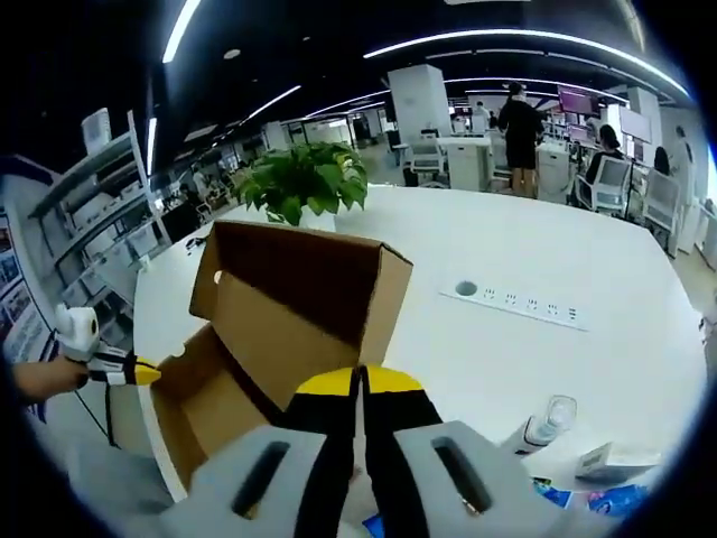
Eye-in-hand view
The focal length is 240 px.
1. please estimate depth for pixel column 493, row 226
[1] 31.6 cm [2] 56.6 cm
2
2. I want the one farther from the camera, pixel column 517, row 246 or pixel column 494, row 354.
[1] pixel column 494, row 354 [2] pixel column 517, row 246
2
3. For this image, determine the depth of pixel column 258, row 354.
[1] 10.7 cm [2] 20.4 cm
2
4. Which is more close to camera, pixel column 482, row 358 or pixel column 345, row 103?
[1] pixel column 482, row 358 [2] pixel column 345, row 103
1
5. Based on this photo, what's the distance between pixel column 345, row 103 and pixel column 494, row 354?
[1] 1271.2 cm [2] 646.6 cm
2
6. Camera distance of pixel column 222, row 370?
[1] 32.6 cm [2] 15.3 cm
1
